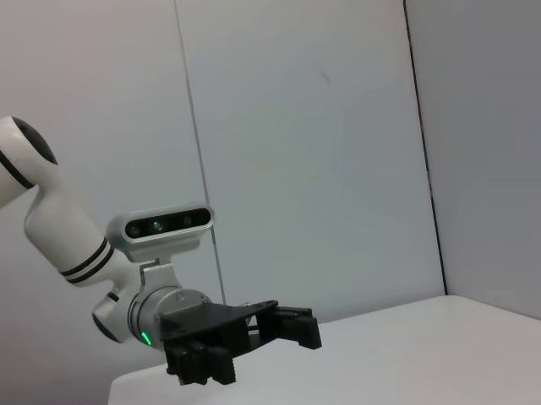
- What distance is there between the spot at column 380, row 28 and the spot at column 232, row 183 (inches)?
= 16.1
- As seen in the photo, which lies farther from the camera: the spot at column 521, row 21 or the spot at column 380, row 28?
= spot at column 380, row 28
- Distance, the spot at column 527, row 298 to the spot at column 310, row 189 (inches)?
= 16.1
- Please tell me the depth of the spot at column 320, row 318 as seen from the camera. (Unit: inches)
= 38.7
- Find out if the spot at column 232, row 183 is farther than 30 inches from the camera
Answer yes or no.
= Yes.
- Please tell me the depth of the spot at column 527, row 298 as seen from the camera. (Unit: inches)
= 33.5
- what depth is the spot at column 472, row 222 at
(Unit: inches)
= 36.9
